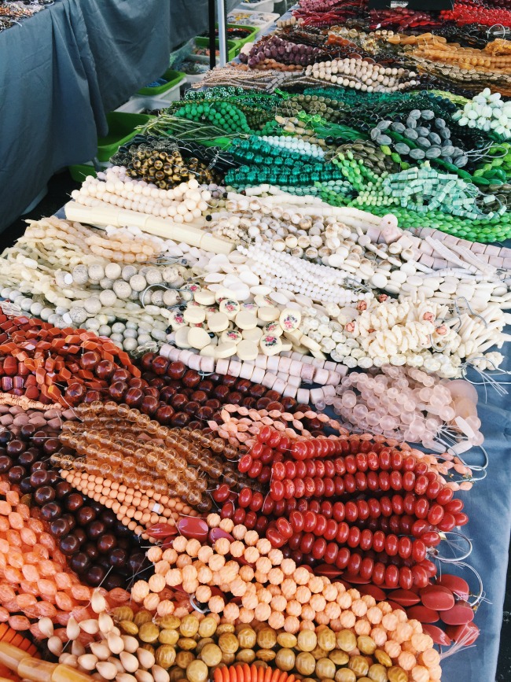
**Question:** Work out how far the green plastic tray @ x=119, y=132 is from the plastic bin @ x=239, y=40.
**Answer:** 3.1 feet

